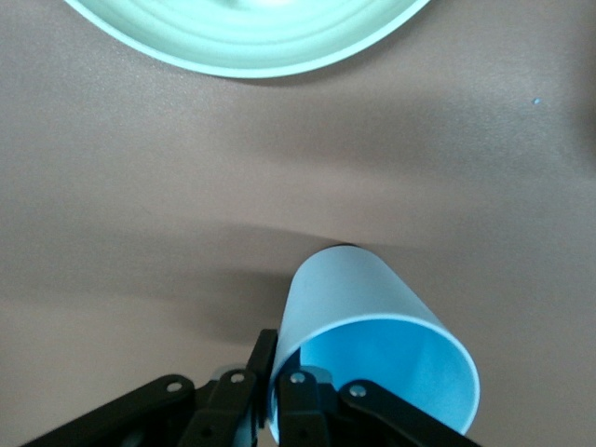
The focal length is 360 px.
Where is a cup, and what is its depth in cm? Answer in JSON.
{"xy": [413, 358], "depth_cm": 16.9}
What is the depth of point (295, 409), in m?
0.10
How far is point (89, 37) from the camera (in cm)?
16.0
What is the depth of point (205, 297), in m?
0.21
